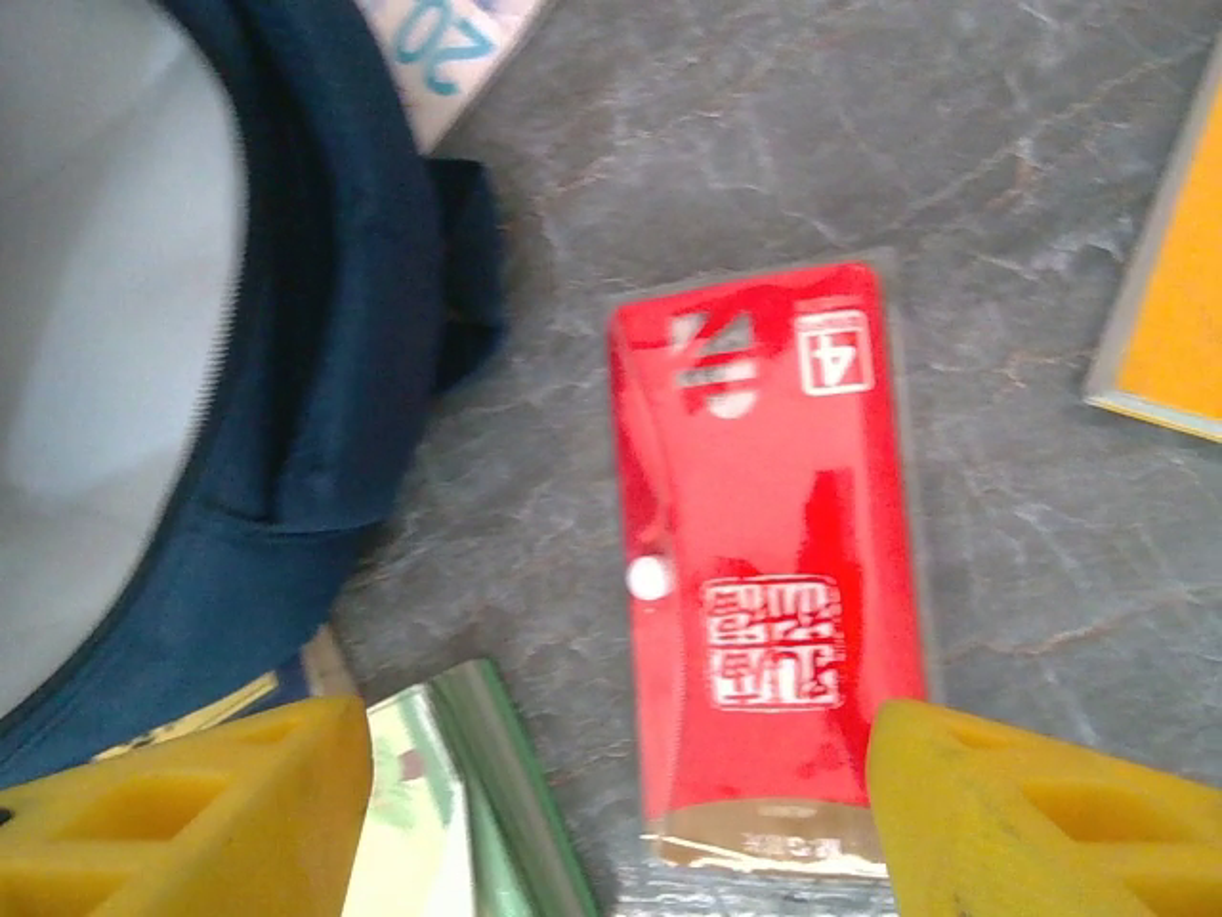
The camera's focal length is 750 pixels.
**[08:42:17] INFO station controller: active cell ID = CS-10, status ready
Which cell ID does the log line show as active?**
The active cell ID in the log is CS-10.

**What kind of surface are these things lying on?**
A dark grey, marble-patterned surface

**Set the gripper width for the red packet at [764, 575]: how wide is it? Round it.**
approximately 0.08 meters

**how long is the red packet at [764, 575] actually, not in the image
Round it.**
approximately 0.16 meters

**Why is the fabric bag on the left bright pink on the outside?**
It isn't pink; it's navy blue.

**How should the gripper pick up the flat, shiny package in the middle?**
Close the jaws gently on its two long sides so the wrapping isn't crushed or torn.

